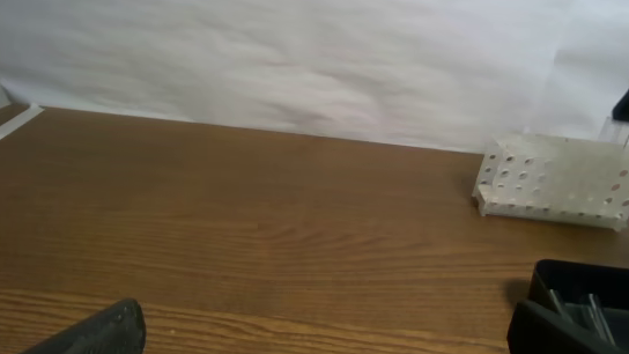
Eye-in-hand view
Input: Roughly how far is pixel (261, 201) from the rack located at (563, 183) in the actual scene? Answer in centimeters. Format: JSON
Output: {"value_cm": 36.4}
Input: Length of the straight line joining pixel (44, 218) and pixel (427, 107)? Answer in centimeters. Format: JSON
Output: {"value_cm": 53.3}
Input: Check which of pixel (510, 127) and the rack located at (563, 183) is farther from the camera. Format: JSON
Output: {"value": "pixel (510, 127)"}
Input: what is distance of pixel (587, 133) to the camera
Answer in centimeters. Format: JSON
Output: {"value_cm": 59.5}
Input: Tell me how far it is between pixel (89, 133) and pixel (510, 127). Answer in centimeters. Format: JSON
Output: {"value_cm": 67.1}
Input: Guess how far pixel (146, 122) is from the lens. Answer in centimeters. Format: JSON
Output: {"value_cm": 64.4}
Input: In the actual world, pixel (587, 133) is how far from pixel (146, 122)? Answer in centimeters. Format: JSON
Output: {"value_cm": 73.2}
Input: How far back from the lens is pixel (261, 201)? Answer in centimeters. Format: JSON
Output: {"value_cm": 45.8}
